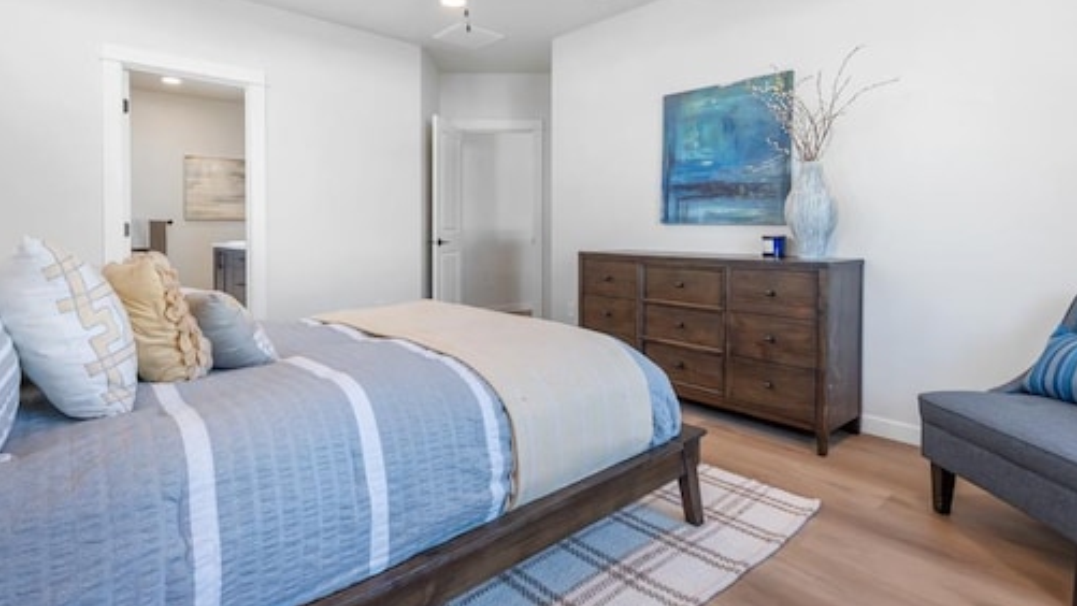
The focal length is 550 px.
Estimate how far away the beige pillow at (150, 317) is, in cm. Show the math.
Edges: (136, 252), (182, 381)
True size ≈ 35.1 cm
Size in pixels = √((182 − 136)² + (381 − 252)²) = 137 px
Distance = focal length × true size / size in pixels = 550 × 35.1 / 137 = 140.9 cm
